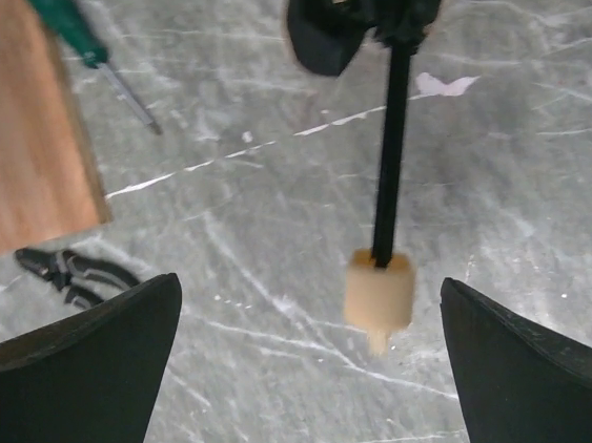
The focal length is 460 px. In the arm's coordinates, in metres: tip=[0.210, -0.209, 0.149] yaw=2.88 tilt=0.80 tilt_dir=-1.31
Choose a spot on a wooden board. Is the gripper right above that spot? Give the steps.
Wooden board: at (2, 122)
Where the gripper would land: (425, 220)
Error right in the image ≈ -0.384 m
Error up in the image ≈ 0.060 m
Image right, in the arm's axes = (cos(yaw), sin(yaw)) = (cos(2.88), sin(2.88)) = (-0.966, 0.259)
Image up, in the arm's axes = (-sin(yaw), cos(yaw)) = (-0.259, -0.966)
Move = error right × image right + error up × image up = -0.384 × (-0.966, 0.259) + 0.060 × (-0.259, -0.966) = (0.355, -0.157) m
New position = tip + move = (0.210, -0.209) + (0.355, -0.157) = (0.565, -0.366) m
Distance to move = √(0.355² + (-0.157)²) = 0.388 m
Lined up (within 0.02 m)? 0.388 ≥ 0.02, so no
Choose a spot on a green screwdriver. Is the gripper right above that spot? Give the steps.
Green screwdriver: at (58, 12)
Where the gripper would land: (425, 220)
Error right in the image ≈ -0.278 m
Error up in the image ≈ 0.139 m
Image right, in the arm's axes = (cos(yaw), sin(yaw)) = (cos(2.88), sin(2.88)) = (-0.966, 0.259)
Image up, in the arm's axes = (-sin(yaw), cos(yaw)) = (-0.259, -0.966)
Move = error right × image right + error up × image up = -0.278 × (-0.966, 0.259) + 0.139 × (-0.259, -0.966) = (0.233, -0.206) m
New position = tip + move = (0.210, -0.209) + (0.233, -0.206) = (0.443, -0.415) m
Distance to move = √(0.233² + (-0.206)²) = 0.311 m
Lined up (within 0.02 m)? 0.311 ≥ 0.02, so no
